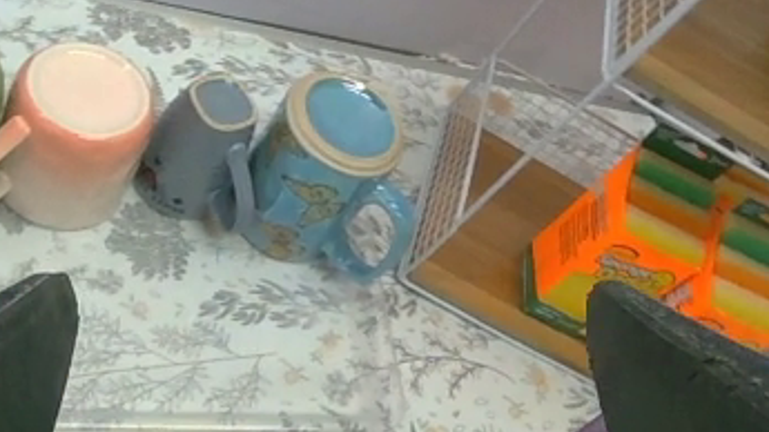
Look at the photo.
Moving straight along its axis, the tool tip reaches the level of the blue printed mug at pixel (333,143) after 28.9 centimeters.
